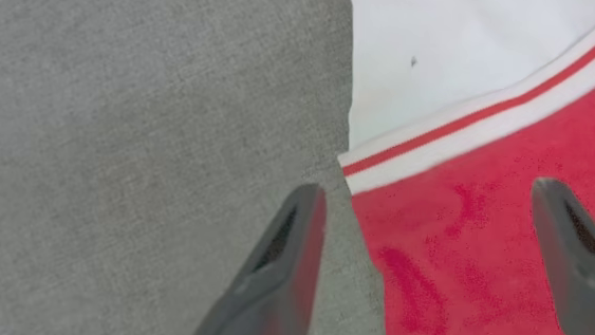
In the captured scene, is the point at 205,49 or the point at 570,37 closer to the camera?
the point at 570,37

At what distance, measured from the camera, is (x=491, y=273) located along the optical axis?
6.84 inches

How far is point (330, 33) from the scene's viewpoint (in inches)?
8.07

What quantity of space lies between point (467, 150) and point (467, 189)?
14 millimetres

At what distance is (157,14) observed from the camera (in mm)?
228

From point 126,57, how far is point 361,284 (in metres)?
0.133

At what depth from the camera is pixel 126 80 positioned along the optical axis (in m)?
0.230

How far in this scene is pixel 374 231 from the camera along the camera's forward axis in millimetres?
189

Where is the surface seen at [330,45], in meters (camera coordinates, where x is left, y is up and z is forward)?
(-0.012, 0.048, 0.205)

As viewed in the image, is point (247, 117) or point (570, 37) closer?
point (570, 37)

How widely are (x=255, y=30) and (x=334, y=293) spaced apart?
108 millimetres

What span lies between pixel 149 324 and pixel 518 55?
172 mm

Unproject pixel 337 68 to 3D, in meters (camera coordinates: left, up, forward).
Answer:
(-0.015, 0.039, 0.203)

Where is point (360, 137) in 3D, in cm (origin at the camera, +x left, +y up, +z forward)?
(-2.3, 1.1, 19.6)

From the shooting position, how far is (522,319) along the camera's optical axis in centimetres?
16.9

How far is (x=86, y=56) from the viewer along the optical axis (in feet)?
0.776

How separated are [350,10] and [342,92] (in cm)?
3.4

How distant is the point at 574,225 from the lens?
8.1 centimetres

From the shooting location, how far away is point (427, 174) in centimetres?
18.4

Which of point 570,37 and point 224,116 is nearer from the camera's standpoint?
point 570,37
